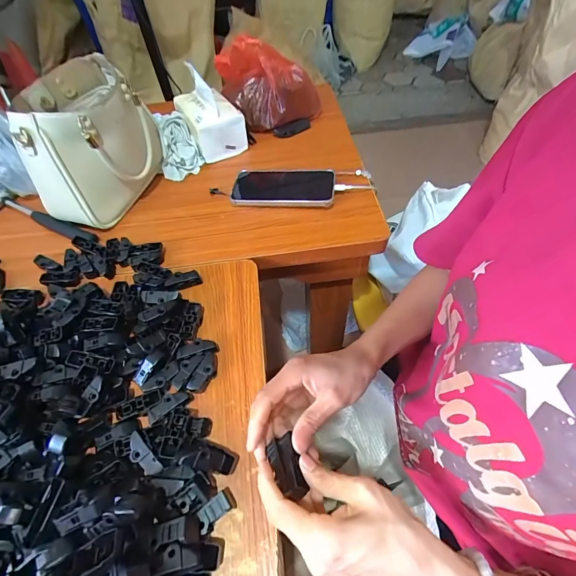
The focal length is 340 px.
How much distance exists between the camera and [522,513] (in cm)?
20.9

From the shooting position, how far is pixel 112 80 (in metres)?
0.529

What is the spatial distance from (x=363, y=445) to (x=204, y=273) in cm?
31.0

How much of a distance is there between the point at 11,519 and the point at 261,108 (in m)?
0.657

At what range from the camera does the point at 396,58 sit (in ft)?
6.447

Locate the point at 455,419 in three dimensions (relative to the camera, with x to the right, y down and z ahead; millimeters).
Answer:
(120, 94, 243)

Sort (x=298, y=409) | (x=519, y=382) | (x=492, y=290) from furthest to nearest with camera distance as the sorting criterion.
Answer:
1. (x=298, y=409)
2. (x=492, y=290)
3. (x=519, y=382)

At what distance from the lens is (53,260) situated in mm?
498

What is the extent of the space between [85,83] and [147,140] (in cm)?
12.2

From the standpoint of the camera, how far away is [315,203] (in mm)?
526

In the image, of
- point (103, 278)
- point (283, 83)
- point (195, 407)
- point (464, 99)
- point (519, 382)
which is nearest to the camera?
point (519, 382)

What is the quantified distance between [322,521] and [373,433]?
0.236 m

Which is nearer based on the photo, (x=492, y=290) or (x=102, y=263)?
(x=492, y=290)

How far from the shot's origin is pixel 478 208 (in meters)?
0.274

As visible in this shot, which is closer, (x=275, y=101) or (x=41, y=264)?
(x=41, y=264)

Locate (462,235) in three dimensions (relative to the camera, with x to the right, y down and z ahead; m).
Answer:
(0.152, -0.045, 0.295)

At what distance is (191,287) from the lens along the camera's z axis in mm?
464

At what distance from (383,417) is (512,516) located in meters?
0.242

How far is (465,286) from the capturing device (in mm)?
270

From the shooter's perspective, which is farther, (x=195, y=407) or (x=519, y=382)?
(x=195, y=407)

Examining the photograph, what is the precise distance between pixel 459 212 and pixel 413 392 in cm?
17.4

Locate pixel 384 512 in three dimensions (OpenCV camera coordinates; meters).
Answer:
(0.066, 0.153, 0.232)

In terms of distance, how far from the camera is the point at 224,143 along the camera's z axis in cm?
60.3
